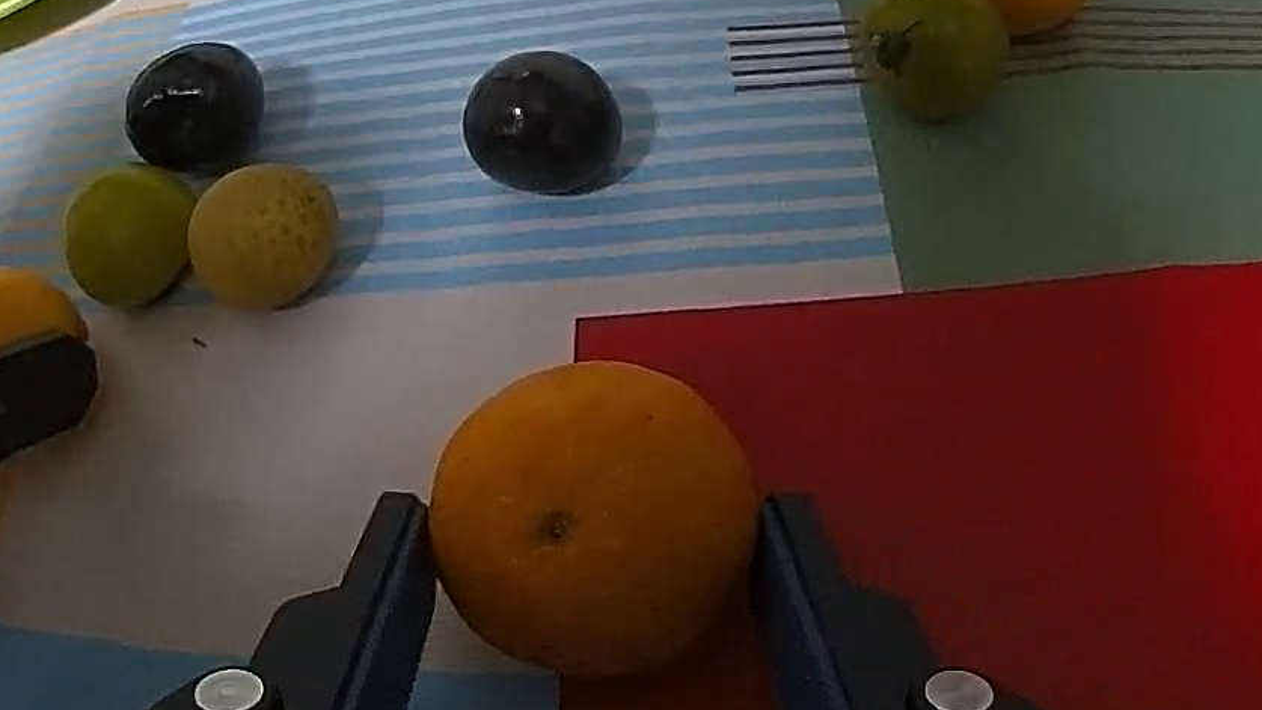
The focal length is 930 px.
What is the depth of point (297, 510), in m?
0.141
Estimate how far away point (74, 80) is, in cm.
22.1
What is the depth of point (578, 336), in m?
0.153
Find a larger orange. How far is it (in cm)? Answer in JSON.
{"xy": [594, 513], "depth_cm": 10.1}
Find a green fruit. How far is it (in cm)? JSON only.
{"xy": [937, 45], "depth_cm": 15.2}
